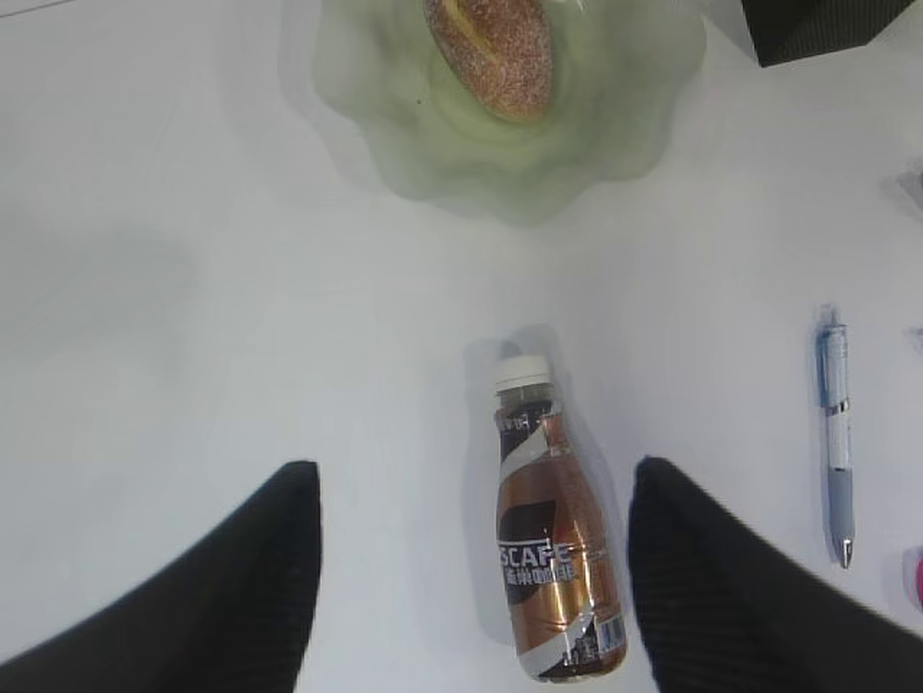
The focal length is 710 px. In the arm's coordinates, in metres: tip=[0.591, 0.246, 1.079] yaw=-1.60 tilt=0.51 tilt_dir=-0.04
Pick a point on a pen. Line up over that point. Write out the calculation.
Pen: pixel (831, 342)
Going straight down, the gripper lands at: (464, 450)
Offset right in the image: about 0.214 m
Offset up in the image: about 0.064 m
Image right, in the arm's axes = (cos(yaw), sin(yaw)) = (cos(-1.60), sin(-1.60)) = (-0.029, -1.000)
Image up, in the arm's axes = (-sin(yaw), cos(yaw)) = (1.000, -0.029)
Move = offset right * image right + offset up * image up = 0.214 * (-0.029, -1.000) + 0.064 * (1.000, -0.029) = (0.058, -0.216) m
Target = tip + move = (0.591, 0.246) + (0.058, -0.216) = (0.649, 0.030) m
Length of the move = sqrt(0.058^2 + (-0.216)^2) = 0.224 m
Lined up before moving (within 0.02 m)? 0.224 >= 0.02, so no
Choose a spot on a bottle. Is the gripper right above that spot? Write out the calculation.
Bottle: pixel (555, 562)
Going straight down, the gripper lands at: (464, 450)
Offset right in the image: about 0.046 m
Offset up in the image: about -0.053 m
Image right, in the arm's axes = (cos(yaw), sin(yaw)) = (cos(-1.60), sin(-1.60)) = (-0.029, -1.000)
Image up, in the arm's axes = (-sin(yaw), cos(yaw)) = (1.000, -0.029)
Move = offset right * image right + offset up * image up = 0.046 * (-0.029, -1.000) + (-0.053) * (1.000, -0.029) = (-0.054, -0.044) m
Target = tip + move = (0.591, 0.246) + (-0.054, -0.044) = (0.537, 0.202) m
Length of the move = sqrt((-0.054)^2 + (-0.044)^2) = 0.070 m
Lined up (within 0.02 m)? 0.070 >= 0.02, so no
